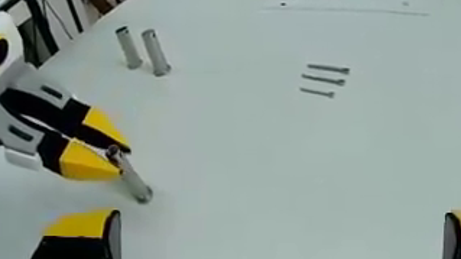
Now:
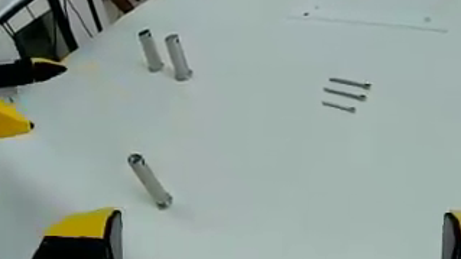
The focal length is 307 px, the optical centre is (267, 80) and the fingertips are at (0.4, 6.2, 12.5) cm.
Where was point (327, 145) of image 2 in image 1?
[307, 131]
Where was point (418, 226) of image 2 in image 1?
[405, 214]
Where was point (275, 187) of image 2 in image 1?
[257, 176]
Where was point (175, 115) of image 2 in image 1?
[155, 110]
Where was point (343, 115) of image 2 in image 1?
[322, 100]
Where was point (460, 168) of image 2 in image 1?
[444, 151]
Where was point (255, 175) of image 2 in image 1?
[236, 166]
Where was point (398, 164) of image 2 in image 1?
[380, 148]
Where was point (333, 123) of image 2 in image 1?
[313, 110]
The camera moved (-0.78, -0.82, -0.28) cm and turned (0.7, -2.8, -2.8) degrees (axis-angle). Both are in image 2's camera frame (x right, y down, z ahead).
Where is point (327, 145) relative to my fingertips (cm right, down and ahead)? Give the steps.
Match in image 1: (307, 131)
Lens distortion: small
With the camera's turn undone = (307, 131) rotated by (-0.7, 2.8, 2.8) degrees = (320, 138)
Disparity in x = 320 - 327 = -7 px, too small to triangulate
Estimated depth ≈ 29.1 cm
Right of the camera ≈ 5.8 cm
Down from the camera ≈ 6.3 cm
From the fingertips = (right, down, depth) - fingertips = (5.8, 6.3, 29.1) - (0.4, 6.2, 12.5) = (5.4, 0.1, 16.6) cm
If I closed now, would that point be between the fingertips? no
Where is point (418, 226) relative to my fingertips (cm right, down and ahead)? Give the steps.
Match in image 1: (405, 214)
Lens distortion: too large to triangulate
Estimated depth ≈ 20.2 cm
Right of the camera ≈ 11.9 cm
Down from the camera ≈ 11.6 cm
From the fingertips = (right, down, depth) - fingertips = (11.9, 11.6, 20.2) - (0.4, 6.2, 12.5) = (11.5, 5.4, 7.7) cm
If I closed now, would that point be between the fingertips? no
